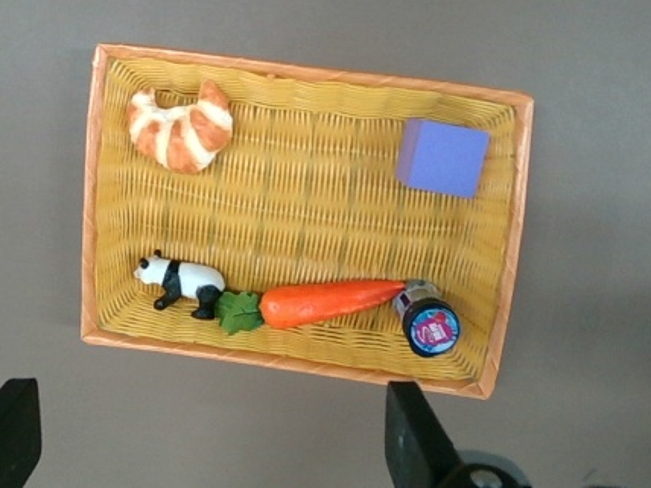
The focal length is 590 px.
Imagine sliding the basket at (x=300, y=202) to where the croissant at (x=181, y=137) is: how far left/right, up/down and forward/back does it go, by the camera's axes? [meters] 0.115 m left / 0.062 m up / 0.047 m back
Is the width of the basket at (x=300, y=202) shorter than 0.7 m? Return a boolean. True
